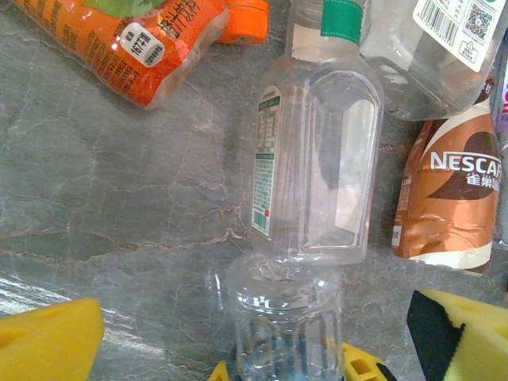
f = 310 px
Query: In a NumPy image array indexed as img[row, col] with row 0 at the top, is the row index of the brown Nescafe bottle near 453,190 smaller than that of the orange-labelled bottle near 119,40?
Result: no
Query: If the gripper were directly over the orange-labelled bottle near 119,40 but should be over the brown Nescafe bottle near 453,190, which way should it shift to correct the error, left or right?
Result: right
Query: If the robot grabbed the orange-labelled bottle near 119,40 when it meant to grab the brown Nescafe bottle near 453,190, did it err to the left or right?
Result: left
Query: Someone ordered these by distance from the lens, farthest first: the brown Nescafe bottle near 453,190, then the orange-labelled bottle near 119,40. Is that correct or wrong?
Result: correct
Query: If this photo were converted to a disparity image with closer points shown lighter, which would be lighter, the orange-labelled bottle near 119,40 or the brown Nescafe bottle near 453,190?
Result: the orange-labelled bottle
